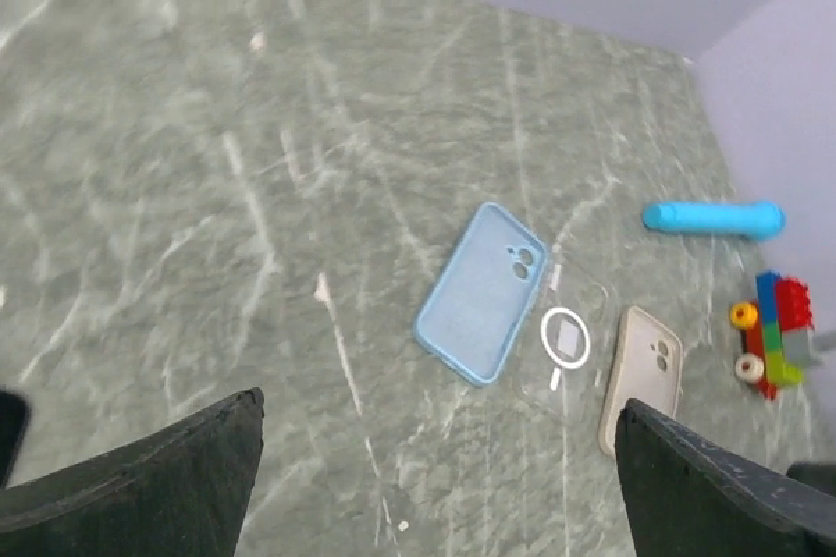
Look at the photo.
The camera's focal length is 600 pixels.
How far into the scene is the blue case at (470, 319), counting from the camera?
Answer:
46.6 cm.
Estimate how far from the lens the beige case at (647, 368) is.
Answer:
56.2 cm.
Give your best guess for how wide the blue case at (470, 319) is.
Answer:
8.0 cm.
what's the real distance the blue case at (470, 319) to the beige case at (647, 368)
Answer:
19.7 cm.
